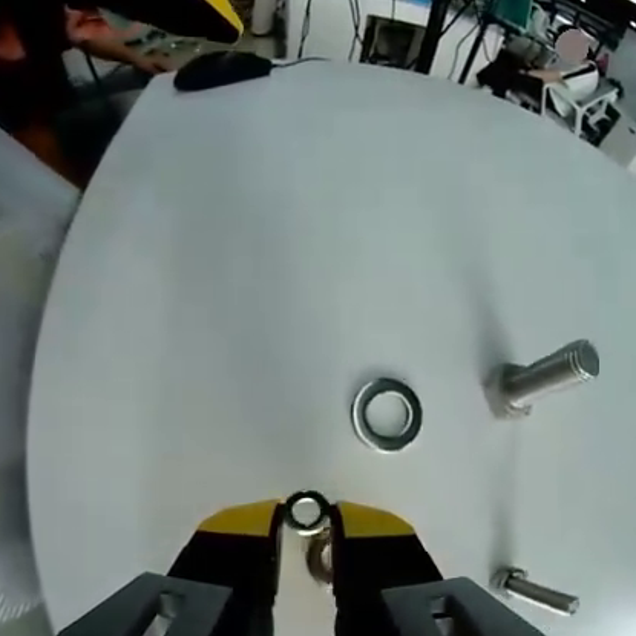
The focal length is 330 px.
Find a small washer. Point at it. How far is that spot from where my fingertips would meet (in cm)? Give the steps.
Where the fingertips would meet: at (303, 511), depth ≈ 12.5 cm
Small washer: at (383, 443), depth ≈ 14.6 cm
Forward = object depth - fingertip depth = 14.6 - 12.5 = 2.1 cm
Right of the fingertips ≈ 3.8 cm
Down from the fingertips ≈ -2.4 cm
Distance = √(forward² + right² + down²) = √(2.1² + 3.8² + (-2.4)²) = 5.0 cm
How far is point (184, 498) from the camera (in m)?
0.136
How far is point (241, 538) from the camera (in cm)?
8.0
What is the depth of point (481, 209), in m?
0.200
